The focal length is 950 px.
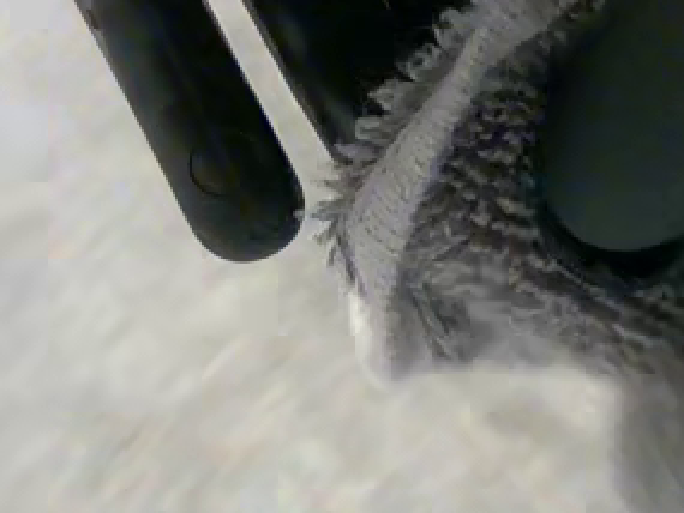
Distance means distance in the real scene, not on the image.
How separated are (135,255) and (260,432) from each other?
13.8cm

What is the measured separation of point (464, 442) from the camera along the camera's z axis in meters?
0.646

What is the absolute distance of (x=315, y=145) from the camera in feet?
2.125

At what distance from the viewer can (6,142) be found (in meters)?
0.620

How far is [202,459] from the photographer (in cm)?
62.0

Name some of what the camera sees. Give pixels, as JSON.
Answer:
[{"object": "towel", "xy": [462, 219]}]

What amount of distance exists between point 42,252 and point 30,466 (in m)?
0.128

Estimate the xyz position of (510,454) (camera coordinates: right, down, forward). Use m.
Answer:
(0.117, 0.138, 0.650)

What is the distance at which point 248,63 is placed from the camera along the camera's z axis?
647mm

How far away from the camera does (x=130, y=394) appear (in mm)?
617

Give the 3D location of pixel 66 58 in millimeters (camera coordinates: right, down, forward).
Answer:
(-171, -126, 630)

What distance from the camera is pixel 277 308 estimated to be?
635 millimetres

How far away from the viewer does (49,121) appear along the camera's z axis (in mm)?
625
